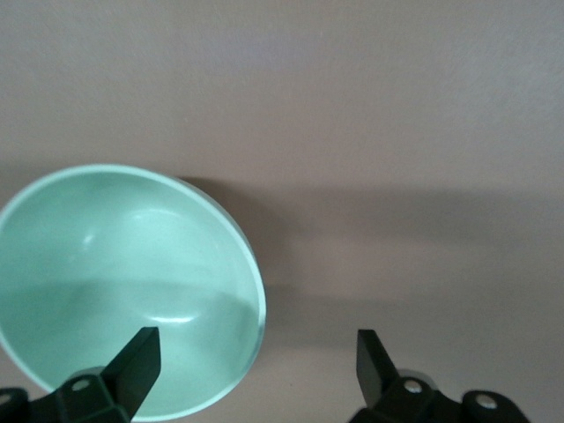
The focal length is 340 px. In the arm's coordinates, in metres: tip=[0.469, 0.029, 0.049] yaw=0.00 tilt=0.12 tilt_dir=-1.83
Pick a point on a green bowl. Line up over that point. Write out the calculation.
Green bowl: pixel (115, 250)
Going straight down, the gripper lands at: (262, 331)
Error right in the image ≈ -0.097 m
Error up in the image ≈ 0.024 m
Image right, in the arm's axes = (cos(yaw), sin(yaw)) = (cos(0.00), sin(0.00)) = (1.000, 0.000)
Image up, in the arm's axes = (-sin(yaw), cos(yaw)) = (0.000, 1.000)
Move = error right * image right + error up * image up = -0.097 * (1.000, 0.000) + 0.024 * (0.000, 1.000) = (-0.097, 0.024) m
Goal = tip + move = (0.469, 0.029) + (-0.097, 0.024) = (0.372, 0.053) m
Length of the move = sqrt((-0.097)^2 + 0.024^2) = 0.100 m
Lined up before moving (within 0.02 m)? 0.100 >= 0.02, so no
